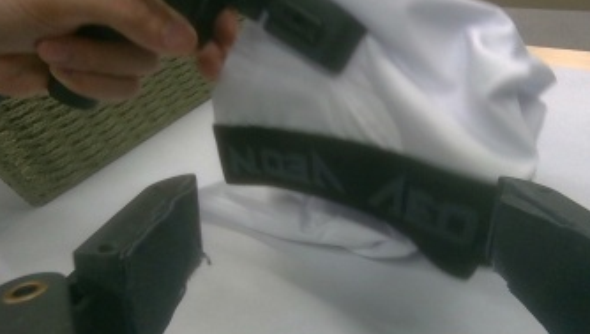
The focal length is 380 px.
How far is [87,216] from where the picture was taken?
325 millimetres

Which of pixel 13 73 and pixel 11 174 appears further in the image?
pixel 11 174

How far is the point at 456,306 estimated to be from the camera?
8.09 inches

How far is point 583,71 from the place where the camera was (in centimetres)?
37.4

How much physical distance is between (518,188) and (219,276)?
8.10 inches

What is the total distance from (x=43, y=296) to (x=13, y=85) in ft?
0.536

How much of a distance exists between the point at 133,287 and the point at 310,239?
0.644 ft

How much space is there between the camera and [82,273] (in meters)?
0.068

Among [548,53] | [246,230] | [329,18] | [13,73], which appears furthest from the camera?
[548,53]

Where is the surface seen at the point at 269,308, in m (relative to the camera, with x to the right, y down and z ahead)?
(-0.015, 0.083, 0.225)

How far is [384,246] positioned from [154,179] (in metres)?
0.216

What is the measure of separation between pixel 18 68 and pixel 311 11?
5.52 inches

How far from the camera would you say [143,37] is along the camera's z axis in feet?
0.525

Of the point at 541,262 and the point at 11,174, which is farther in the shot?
the point at 11,174

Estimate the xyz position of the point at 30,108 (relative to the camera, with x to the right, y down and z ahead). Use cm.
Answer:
(-21.9, -4.8, 32.3)

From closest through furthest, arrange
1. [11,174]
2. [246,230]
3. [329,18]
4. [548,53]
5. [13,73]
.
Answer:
[329,18] < [13,73] < [246,230] < [11,174] < [548,53]

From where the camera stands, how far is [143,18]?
15.6 centimetres

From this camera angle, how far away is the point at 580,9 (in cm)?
142.0

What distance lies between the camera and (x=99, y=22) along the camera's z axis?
0.527 ft

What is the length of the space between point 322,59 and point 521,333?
168 mm

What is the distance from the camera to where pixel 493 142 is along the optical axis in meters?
0.157

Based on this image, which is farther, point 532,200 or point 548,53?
point 548,53

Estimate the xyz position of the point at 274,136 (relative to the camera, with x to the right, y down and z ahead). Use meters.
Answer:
(-0.010, -0.014, 0.187)
